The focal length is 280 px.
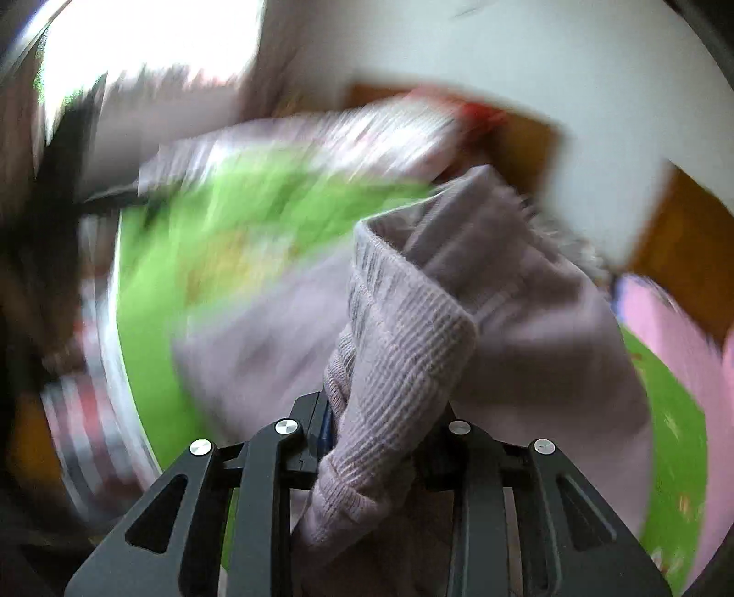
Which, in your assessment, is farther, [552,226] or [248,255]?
[552,226]

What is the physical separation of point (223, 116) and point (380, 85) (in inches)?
46.01

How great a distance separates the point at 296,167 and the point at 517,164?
1.254 metres

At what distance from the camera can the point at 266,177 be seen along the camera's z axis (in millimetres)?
451

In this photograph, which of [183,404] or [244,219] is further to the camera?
[244,219]

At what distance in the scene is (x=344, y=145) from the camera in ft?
3.958

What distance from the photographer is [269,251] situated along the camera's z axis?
30.0cm

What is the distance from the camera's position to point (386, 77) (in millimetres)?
1432

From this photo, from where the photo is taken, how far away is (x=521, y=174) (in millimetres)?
1221

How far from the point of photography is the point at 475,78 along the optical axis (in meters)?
1.109

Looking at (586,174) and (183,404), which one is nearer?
(183,404)

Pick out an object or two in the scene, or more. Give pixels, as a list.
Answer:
- pants [275,340]

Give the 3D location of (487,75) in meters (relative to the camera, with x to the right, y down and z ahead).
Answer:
(0.648, -1.247, 1.049)

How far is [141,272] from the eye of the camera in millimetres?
257

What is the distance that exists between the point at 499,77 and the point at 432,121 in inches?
22.80

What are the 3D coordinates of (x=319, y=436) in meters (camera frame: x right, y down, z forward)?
(-0.015, 0.040, 0.080)

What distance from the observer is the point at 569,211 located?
1149 millimetres

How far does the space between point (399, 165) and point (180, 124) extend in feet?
5.462
